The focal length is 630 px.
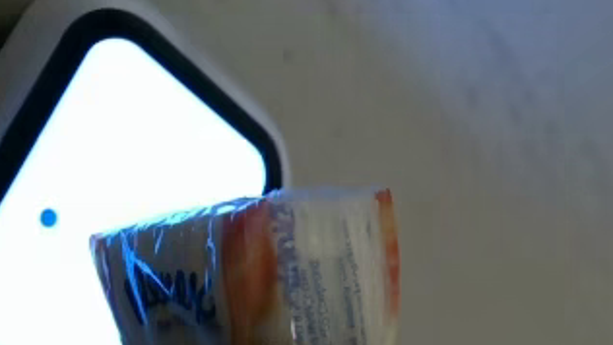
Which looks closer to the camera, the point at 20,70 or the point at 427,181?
the point at 20,70

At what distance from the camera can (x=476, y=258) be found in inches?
11.14

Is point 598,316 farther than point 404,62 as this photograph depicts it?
Yes

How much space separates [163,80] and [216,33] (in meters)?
0.056

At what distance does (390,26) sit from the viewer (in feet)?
0.655

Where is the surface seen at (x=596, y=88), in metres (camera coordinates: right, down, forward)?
(0.093, -0.027, 0.206)

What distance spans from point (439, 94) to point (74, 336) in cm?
14.0

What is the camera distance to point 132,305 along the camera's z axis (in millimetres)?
96

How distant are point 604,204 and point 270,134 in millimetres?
141

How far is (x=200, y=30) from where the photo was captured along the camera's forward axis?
0.691 feet

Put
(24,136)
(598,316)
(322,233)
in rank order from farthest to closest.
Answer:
(598,316), (24,136), (322,233)

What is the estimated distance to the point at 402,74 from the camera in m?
0.213

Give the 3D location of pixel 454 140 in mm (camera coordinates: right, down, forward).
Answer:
(54, -11, 231)

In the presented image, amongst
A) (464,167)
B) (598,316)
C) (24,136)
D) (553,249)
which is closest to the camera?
(24,136)

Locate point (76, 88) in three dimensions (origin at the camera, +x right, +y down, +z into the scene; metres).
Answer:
(-0.051, -0.018, 0.142)

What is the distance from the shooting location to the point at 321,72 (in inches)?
8.53

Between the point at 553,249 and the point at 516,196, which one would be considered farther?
the point at 553,249

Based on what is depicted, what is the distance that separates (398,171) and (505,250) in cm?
6.8

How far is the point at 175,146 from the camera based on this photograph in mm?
161

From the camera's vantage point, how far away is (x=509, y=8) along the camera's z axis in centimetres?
19.0

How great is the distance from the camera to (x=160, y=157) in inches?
6.20

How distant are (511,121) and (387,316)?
14.3 centimetres

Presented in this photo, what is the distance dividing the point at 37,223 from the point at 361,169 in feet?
0.457
